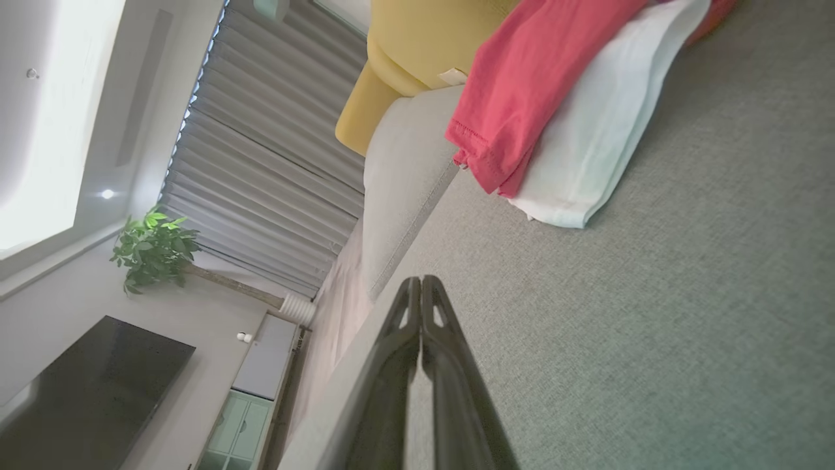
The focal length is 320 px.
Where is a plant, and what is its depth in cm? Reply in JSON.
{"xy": [152, 250], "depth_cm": 286.5}
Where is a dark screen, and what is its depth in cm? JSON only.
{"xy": [84, 385], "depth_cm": 194.2}
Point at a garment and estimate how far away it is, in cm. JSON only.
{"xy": [558, 95], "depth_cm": 17.6}
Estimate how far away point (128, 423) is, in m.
1.921
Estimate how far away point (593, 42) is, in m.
0.164
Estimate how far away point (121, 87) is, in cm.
261.1
